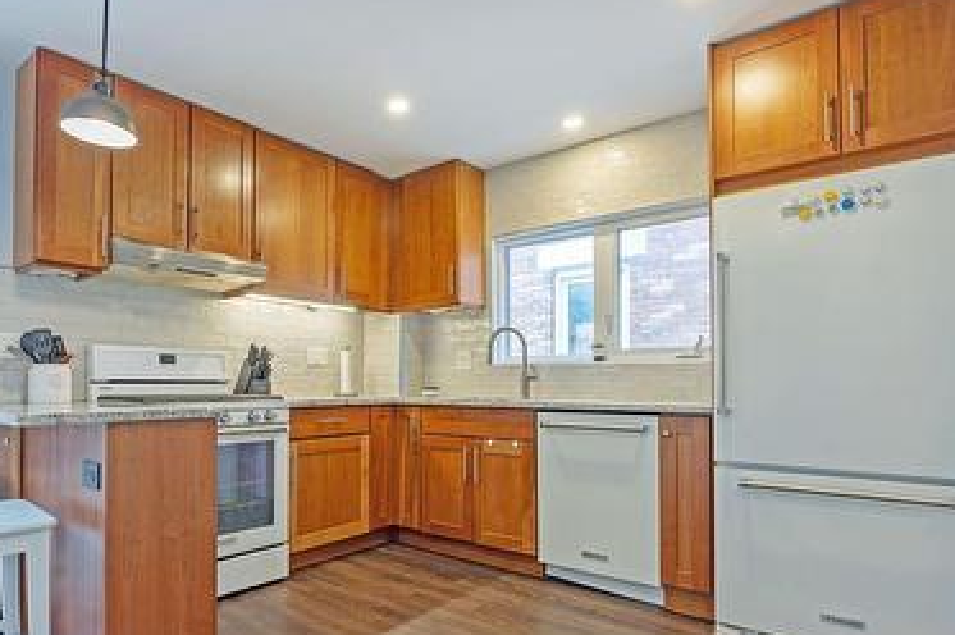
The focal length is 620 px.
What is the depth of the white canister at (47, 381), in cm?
271.3
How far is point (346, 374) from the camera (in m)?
4.305
